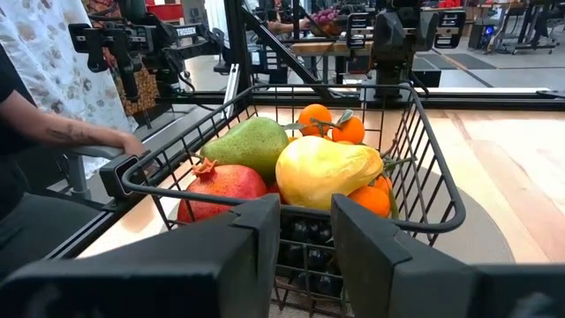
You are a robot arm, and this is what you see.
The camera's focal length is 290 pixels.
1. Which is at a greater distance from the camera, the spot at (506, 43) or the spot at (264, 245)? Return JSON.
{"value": "spot at (506, 43)"}
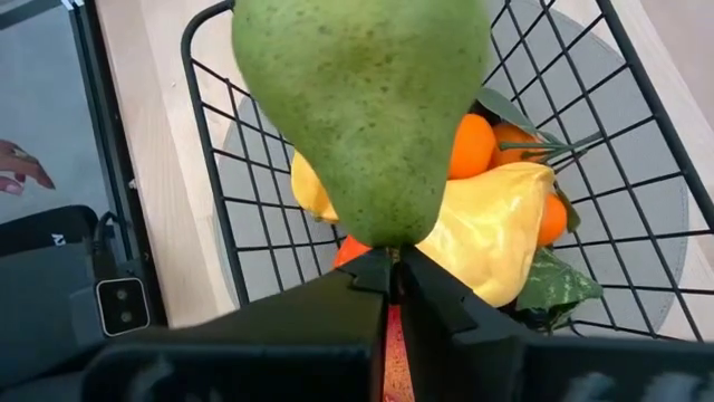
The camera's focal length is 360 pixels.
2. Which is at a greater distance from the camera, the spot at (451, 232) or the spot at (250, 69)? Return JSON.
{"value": "spot at (451, 232)"}
